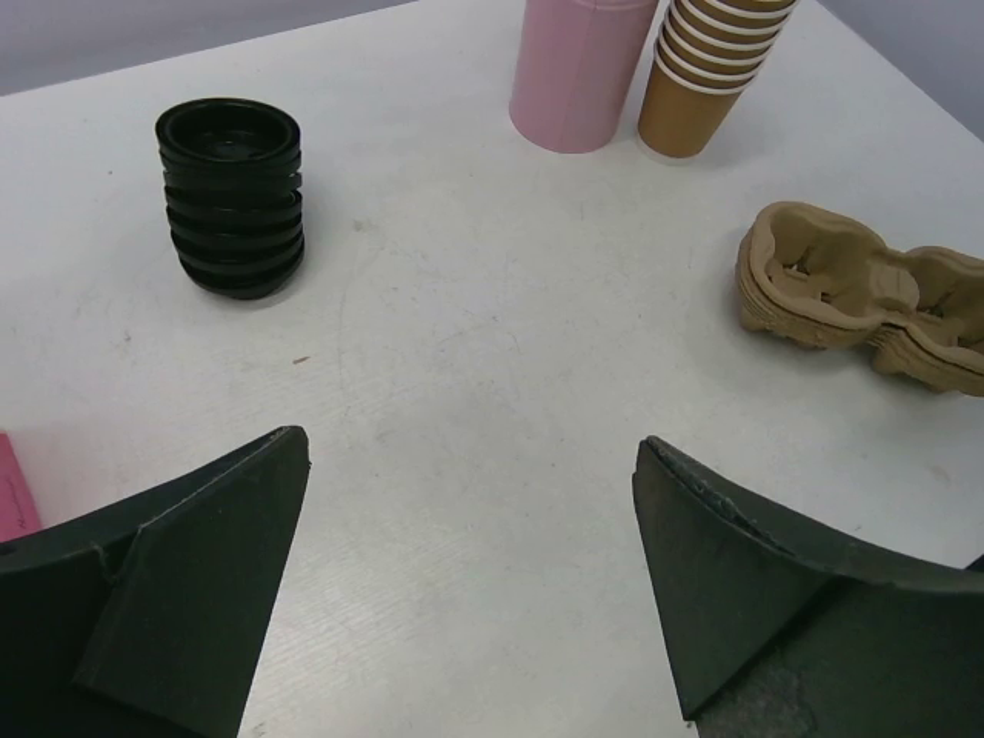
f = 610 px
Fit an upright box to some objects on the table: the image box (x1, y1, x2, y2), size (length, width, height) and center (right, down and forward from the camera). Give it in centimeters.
1. black plastic lid stack: [155, 98, 304, 300]; [12.0, 8.5, 10.6]; [-17.4, -11.9, 42.6] cm

